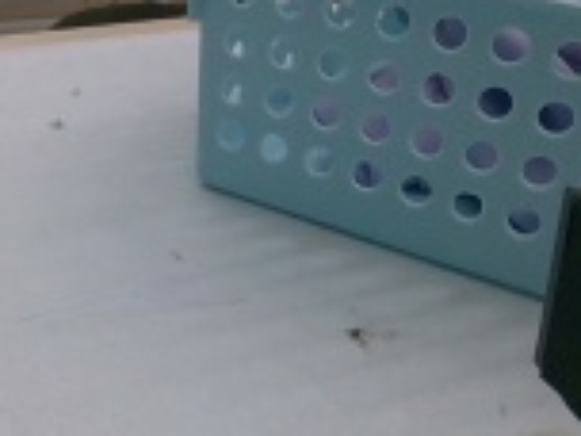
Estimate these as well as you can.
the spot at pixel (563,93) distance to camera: 0.220 m.
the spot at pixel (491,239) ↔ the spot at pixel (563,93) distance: 0.047 m.
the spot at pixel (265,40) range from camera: 0.246 m.
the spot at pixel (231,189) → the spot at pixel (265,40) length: 0.054 m.
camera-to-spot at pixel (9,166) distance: 0.280 m.
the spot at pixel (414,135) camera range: 0.242 m.
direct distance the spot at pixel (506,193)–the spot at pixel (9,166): 0.162 m.
